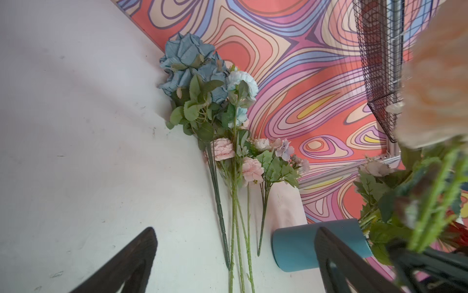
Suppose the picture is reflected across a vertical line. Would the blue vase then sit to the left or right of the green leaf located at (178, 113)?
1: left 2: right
1
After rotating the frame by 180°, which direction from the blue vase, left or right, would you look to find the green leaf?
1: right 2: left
1
